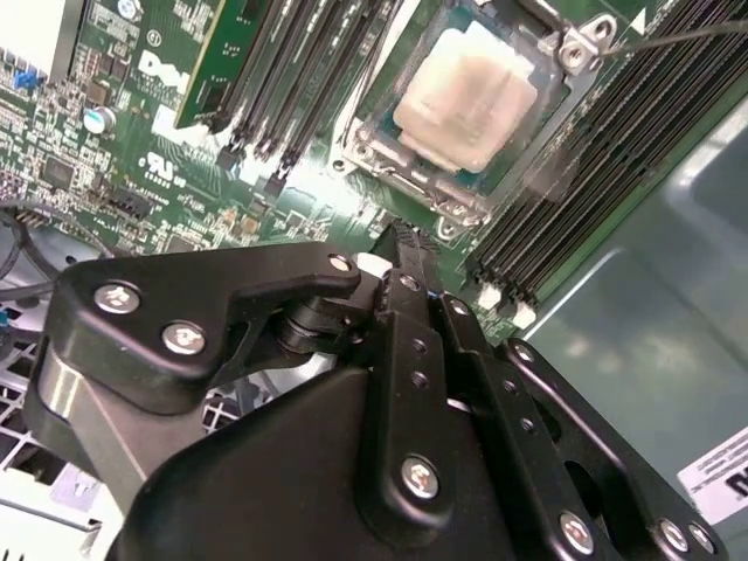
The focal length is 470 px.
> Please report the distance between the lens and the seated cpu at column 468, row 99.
17.1 centimetres
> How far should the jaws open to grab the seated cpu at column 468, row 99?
4.3 centimetres
